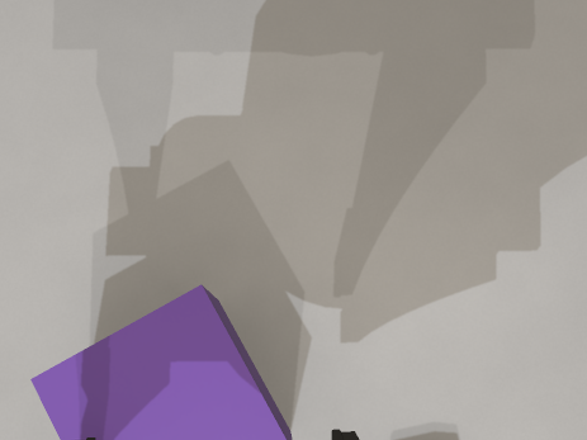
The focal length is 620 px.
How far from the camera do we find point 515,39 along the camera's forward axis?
19.4 centimetres

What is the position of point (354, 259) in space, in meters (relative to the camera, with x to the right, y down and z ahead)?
(0.017, 0.011, 0.179)

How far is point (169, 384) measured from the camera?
0.129 metres

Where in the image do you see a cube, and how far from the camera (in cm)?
[166, 417], 12.8 cm

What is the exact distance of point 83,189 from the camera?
18.1 cm

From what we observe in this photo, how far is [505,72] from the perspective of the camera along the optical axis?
19.2 centimetres

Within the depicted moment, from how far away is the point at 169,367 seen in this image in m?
0.130

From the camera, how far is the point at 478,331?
17.5 centimetres

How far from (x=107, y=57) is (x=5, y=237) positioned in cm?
6.2

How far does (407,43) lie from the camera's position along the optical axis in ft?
0.634

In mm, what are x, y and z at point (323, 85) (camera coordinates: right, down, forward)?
(9, -40, 190)

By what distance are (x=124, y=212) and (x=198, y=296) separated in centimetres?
5.7

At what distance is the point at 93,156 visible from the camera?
0.183 m
